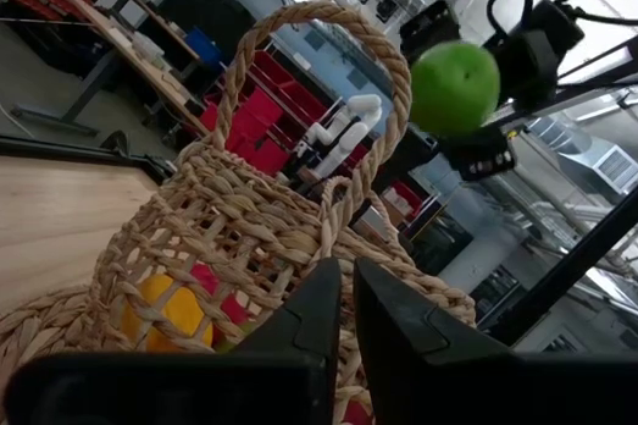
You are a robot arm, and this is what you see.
remaining fingertip advance to the basket handle at [327, 11]?
Options: 266 millimeters | 189 millimeters | 135 millimeters | 373 millimeters
-> 135 millimeters
How far does the basket handle at [327, 11] sit to either side of the jaws, in mm?
-> Left by 4 millimeters
Looking at the wrist camera feed, what's the up/down separation between the basket handle at [327, 11] and the gripper's pointing line?
Options: up by 83 millimeters | down by 83 millimeters
-> up by 83 millimeters
